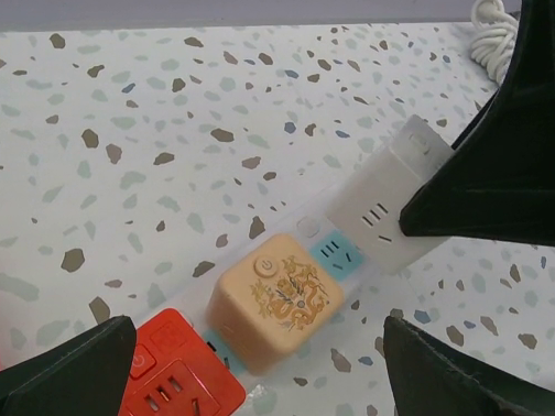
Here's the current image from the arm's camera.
1. Pulling a string tight with the beige cube at column 275, row 297 as the anchor and the red cube socket as the far end, which way does it stretch in the image, left or right?
[A] left
[B] right
A
2. If the beige cube at column 275, row 297 were exchanged with the red cube socket, would the beige cube at column 275, row 297 have to travel leftward in the camera's view?
[A] yes
[B] no
A
3. If the image were displayed upside down on a monitor, which of the beige cube at column 275, row 297 or the red cube socket would a viewer see further down the screen?
[A] the red cube socket
[B] the beige cube
B
